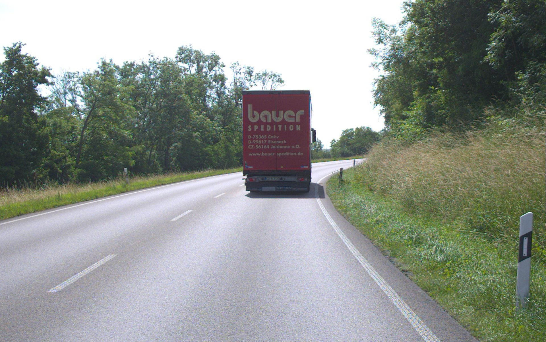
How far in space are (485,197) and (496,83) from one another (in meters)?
20.9

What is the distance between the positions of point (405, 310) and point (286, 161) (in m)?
26.2

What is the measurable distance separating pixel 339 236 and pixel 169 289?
7549 mm

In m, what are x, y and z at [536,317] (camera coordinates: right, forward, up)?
(2.36, 8.64, -1.32)

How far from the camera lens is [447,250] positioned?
14091 mm

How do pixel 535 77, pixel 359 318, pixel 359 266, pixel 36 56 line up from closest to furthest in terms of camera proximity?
pixel 359 318
pixel 359 266
pixel 535 77
pixel 36 56

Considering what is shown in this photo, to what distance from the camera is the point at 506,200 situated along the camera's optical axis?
17.3m

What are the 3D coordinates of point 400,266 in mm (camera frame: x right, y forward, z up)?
(1792, 13478, -1357)

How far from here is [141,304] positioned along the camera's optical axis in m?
9.97

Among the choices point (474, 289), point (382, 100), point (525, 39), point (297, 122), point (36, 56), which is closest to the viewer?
point (474, 289)

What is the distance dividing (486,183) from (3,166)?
5694 cm

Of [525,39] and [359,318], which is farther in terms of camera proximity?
[525,39]

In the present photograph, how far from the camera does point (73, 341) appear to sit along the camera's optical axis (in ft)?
26.4

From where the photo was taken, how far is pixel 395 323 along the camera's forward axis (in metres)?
9.00

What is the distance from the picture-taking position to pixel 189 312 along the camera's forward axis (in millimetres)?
9455

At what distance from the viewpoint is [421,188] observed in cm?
2521

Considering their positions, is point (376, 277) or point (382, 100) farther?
point (382, 100)

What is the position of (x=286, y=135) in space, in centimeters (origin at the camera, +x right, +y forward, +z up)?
(56, 3589, 116)

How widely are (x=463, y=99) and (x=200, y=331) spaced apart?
2988 centimetres

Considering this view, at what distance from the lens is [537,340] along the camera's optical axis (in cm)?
810

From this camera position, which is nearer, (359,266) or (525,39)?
(359,266)

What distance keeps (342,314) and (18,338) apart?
3090 millimetres

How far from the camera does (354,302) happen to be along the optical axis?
1017cm
